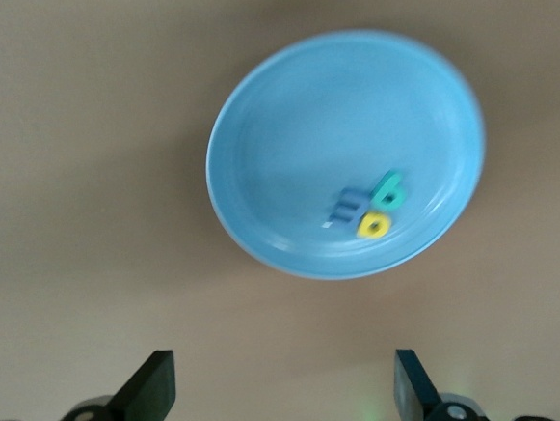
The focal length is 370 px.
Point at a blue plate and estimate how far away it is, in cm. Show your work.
Position in the image: (343, 108)
Edges: (207, 154), (483, 154)
Size in pixels = 483 - 207 = 276 px
True size: about 19.2 cm
Depth = focal length * true size / size in pixels = 370 * 19.2 / 276 = 25.7 cm
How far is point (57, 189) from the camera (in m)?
0.285
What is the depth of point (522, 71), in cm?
26.0
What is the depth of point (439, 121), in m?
0.265
